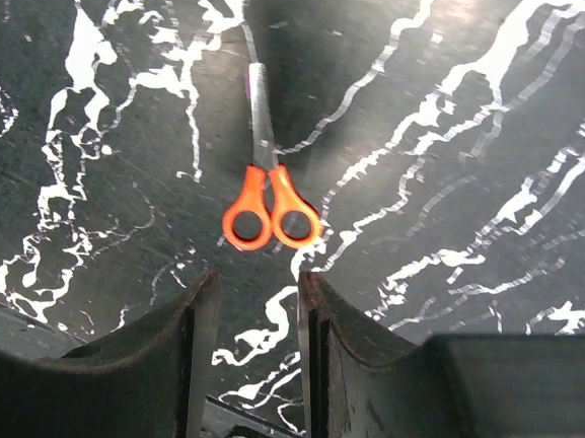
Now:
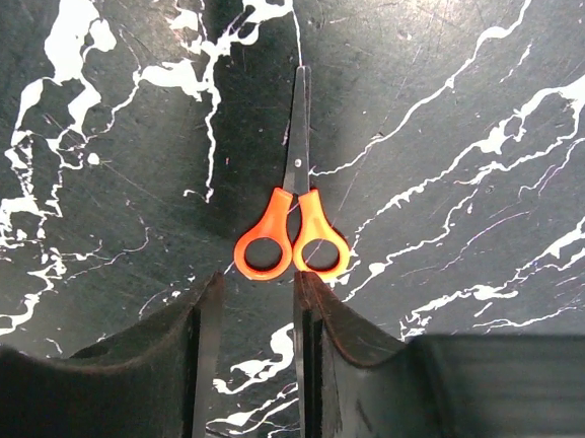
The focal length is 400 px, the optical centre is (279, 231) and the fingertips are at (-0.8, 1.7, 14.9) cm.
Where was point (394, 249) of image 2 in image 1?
[359, 217]
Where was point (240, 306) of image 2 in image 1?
[235, 276]
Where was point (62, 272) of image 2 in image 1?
[89, 248]
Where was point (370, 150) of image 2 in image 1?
[321, 128]
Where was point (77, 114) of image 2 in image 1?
[91, 114]
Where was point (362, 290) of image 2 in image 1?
[339, 259]
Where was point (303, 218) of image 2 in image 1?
[275, 192]
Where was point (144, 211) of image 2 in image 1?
[148, 192]
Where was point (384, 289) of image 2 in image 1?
[359, 257]
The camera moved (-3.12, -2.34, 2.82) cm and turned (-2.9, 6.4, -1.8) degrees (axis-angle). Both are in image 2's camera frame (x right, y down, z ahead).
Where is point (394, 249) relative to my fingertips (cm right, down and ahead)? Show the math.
Same point in image 1: (359, 217)
Lens distortion: small
With the camera's turn undone = (359, 217) rotated by (2.9, -6.4, 1.8) degrees = (314, 199)
Disparity in x = 314 − 394 = -80 px
Pixels from centre = 314 − 279 = 35 px
Depth = (focal length × move right − pixels from centre × move ahead) / disparity = (400 × (-3.12) − 35 × 2.82) / (-80) = (-1248 − 98.7) / (-80) = -1346.7 / (-80) = 16.8 cm
Right of the camera = (x − centre x) × depth / focal length = (394 − 279) × 16.8 / 400 = 4.8 cm
Down from the camera = (y − centre y) × depth / focal length = (249 − 231) × 16.8 / 400 = 0.8 cm
Offset = (right, down, depth) − fingertips = (4.8, 0.8, 16.8) − (-0.8, 1.7, 14.9) = (5.6, -0.9, 1.9) cm
Would the fingertips close on that exact spot? no
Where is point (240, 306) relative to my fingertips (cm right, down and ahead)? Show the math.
Same point in image 1: (235, 276)
Lens distortion: small
With the camera's turn undone = (235, 276) rotated by (2.9, -6.4, 1.8) degrees = (188, 254)
Disparity in x = 188 − 240 = -52 px
Pixels from centre = 188 − 279 = -91 px
Depth = (focal length × move right − pixels from centre × move ahead) / disparity = (400 × (-3.12) − (-91) × 2.82) / (-52) = (-1248 − (-256.62)) / (-52) = -991.38 / (-52) = 19.1 cm
Right of the camera = (x − centre x) × depth / focal length = (240 − 279) × 19.1 / 400 = -1.9 cm
Down from the camera = (y − centre y) × depth / focal length = (306 − 231) × 19.1 / 400 = 3.6 cm
Offset = (right, down, depth) − fingertips = (-1.9, 3.6, 19.1) − (-0.8, 1.7, 14.9) = (-1.1, 1.9, 4.2) cm
Would the fingertips close on that exact spot? no
